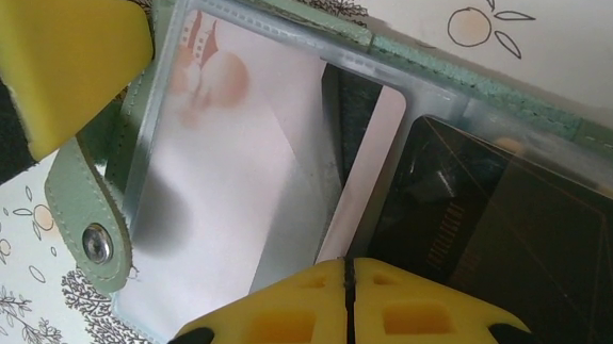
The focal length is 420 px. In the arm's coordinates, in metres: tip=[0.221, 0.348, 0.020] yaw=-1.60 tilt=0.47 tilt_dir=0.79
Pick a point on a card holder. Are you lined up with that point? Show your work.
Card holder: at (481, 86)
Going straight down, the gripper lands at: (359, 264)
Offset right in the picture ≈ 0.027 m
Offset up in the picture ≈ 0.043 m
Picture right, in the arm's axes = (cos(yaw), sin(yaw)) = (cos(-1.60), sin(-1.60)) = (-0.029, -1.000)
Picture up, in the arm's axes = (-sin(yaw), cos(yaw)) = (1.000, -0.029)
Move = offset right · picture right + offset up · picture up = 0.027 · (-0.029, -1.000) + 0.043 · (1.000, -0.029) = (0.042, -0.028) m
Goal = tip + move = (0.221, 0.348) + (0.042, -0.028) = (0.263, 0.320) m
Length of the move = √(0.042² + (-0.028)²) = 0.050 m
Lined up (within 0.02 m)? 0.050 ≥ 0.02, so no
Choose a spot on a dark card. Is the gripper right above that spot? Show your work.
Dark card: at (512, 238)
Going straight down, the gripper lands at: (359, 264)
Offset right in the picture ≈ 0.034 m
Offset up in the picture ≈ 0.015 m
Picture right, in the arm's axes = (cos(yaw), sin(yaw)) = (cos(-1.60), sin(-1.60)) = (-0.029, -1.000)
Picture up, in the arm's axes = (-sin(yaw), cos(yaw)) = (1.000, -0.029)
Move = offset right · picture right + offset up · picture up = 0.034 · (-0.029, -1.000) + 0.015 · (1.000, -0.029) = (0.014, -0.034) m
Goal = tip + move = (0.221, 0.348) + (0.014, -0.034) = (0.235, 0.314) m
Length of the move = √(0.014² + (-0.034)²) = 0.037 m
Lined up (within 0.02 m)? 0.037 ≥ 0.02, so no
